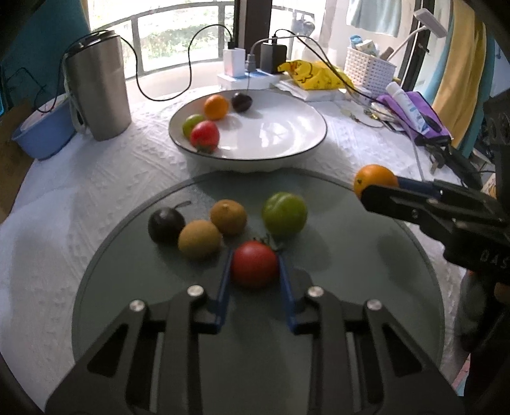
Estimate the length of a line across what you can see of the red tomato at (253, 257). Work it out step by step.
Real size ≈ 2.8 cm
Endpoints: (252, 240), (256, 288)
Size in pixels = √((256 - 252)² + (288 - 240)²) = 48 px
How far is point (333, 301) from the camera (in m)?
0.070
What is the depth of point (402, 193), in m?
0.092
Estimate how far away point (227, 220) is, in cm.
12.7
